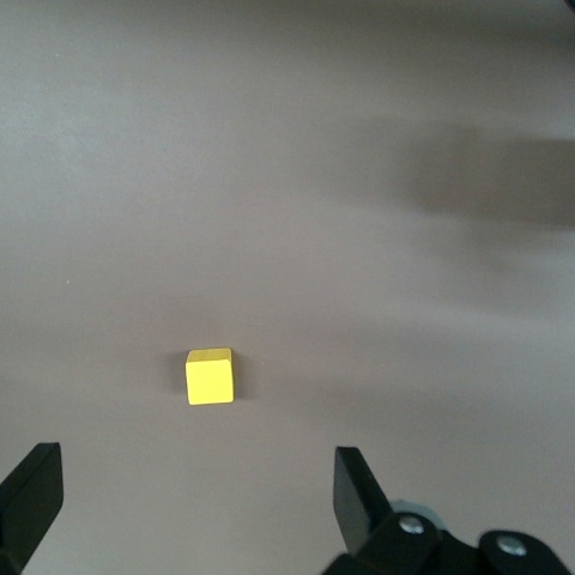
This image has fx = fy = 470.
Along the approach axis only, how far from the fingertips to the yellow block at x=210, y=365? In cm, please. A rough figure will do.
34 centimetres.
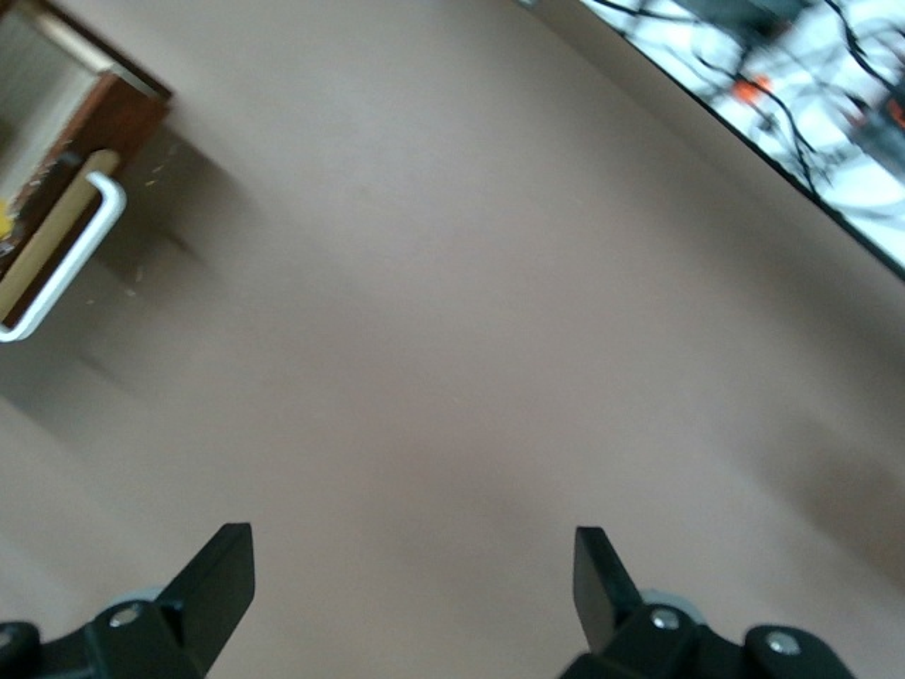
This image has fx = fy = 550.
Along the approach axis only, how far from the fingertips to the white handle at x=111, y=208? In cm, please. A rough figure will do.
31 centimetres.
